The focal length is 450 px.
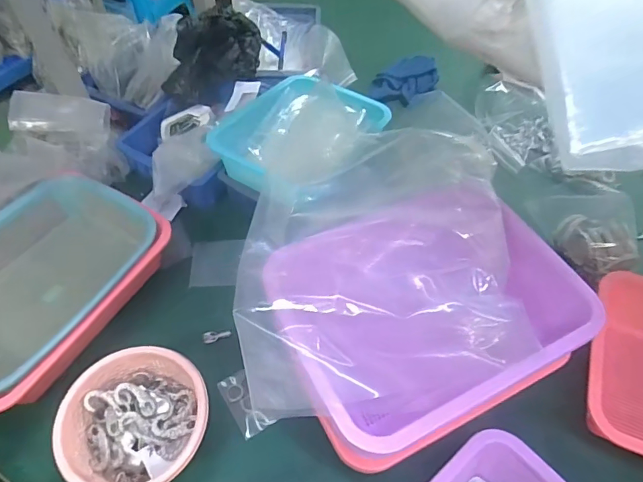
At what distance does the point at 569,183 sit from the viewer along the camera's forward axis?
2.200 ft

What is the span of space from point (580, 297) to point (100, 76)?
2.764 ft

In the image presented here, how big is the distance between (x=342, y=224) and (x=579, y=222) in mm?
408

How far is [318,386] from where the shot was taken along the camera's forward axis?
393 millimetres

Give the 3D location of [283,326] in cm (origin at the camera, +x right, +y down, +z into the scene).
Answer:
(-3.6, 8.1, 42.9)

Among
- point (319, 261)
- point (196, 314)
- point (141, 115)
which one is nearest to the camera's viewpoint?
point (319, 261)

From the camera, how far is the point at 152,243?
616 millimetres

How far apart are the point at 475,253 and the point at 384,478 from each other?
287mm

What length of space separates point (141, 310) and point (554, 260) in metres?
0.54

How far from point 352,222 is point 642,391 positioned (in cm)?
45.3

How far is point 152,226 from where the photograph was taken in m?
0.62

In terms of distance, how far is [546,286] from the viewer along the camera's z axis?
511 millimetres

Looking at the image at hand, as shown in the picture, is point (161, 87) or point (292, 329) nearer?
point (292, 329)

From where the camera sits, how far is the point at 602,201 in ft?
2.21

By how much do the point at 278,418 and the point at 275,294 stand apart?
0.638 ft

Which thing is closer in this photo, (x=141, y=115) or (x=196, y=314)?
(x=196, y=314)

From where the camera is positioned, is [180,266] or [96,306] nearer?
[96,306]

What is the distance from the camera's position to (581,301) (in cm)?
47.7

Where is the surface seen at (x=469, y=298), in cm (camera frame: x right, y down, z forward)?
(13.7, 5.4, 42.2)

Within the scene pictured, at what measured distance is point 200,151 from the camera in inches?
26.63

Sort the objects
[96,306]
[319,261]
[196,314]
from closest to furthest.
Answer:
[319,261], [96,306], [196,314]

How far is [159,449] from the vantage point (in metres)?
0.50

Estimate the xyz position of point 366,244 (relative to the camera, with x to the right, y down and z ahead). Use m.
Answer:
(0.050, 0.004, 0.499)
